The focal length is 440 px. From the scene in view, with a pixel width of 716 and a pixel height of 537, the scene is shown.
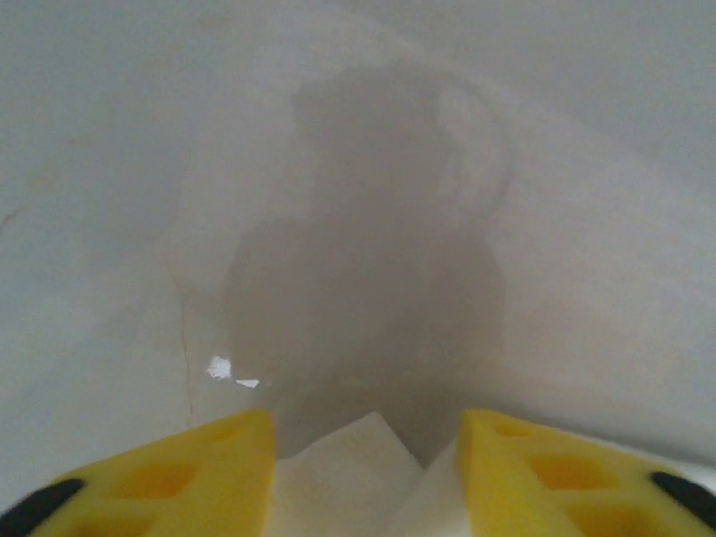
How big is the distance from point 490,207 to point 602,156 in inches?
0.95

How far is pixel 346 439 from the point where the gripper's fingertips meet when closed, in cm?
1.6

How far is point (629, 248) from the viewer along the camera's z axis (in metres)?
0.094

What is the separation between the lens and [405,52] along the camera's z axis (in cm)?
8.3

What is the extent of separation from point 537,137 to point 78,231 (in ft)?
0.323

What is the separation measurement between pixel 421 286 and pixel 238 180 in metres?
0.045

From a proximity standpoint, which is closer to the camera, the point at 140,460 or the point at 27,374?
the point at 140,460

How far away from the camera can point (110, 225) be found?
0.094 m

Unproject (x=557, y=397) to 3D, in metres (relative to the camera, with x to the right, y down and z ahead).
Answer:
(0.048, 0.031, 0.106)

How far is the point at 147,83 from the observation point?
0.085 m

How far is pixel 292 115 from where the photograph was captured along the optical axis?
87mm

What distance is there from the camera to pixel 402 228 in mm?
94

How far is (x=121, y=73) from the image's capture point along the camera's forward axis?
0.085m

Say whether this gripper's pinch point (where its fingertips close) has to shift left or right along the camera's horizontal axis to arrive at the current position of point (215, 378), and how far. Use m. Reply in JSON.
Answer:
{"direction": "left", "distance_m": 0.036}

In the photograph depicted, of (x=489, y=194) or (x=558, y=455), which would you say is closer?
(x=558, y=455)

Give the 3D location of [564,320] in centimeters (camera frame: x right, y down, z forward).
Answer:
(4.7, 1.2, 9.9)

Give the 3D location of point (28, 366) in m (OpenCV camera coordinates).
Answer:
(-0.080, 0.024, 0.105)

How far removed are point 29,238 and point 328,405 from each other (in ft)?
0.252

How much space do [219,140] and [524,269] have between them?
2.74 inches

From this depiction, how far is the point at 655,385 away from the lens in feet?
0.342

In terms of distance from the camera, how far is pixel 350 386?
0.345 ft

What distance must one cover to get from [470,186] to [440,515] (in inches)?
2.97

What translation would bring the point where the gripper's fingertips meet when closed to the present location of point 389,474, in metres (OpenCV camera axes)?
(0.006, 0.014, 0.010)

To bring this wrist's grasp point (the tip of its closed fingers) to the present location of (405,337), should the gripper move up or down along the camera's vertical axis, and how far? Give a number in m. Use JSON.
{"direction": "up", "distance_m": 0.019}
